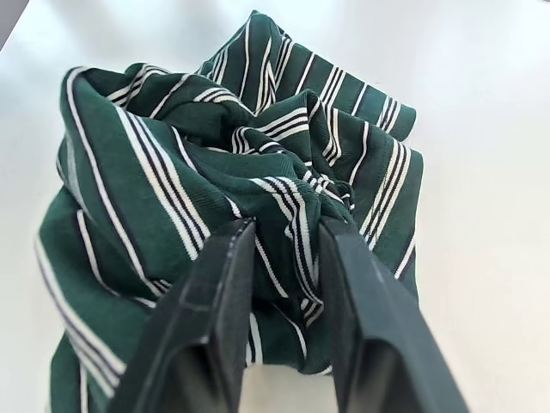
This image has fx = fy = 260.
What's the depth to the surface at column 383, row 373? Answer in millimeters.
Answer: 53
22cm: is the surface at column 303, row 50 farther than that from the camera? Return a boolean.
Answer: False
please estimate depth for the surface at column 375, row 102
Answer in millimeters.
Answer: 162
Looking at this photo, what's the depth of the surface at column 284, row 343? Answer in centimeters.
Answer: 10.2
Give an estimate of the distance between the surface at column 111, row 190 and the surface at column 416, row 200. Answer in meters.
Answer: 0.135
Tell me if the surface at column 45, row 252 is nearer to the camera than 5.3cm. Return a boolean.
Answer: False
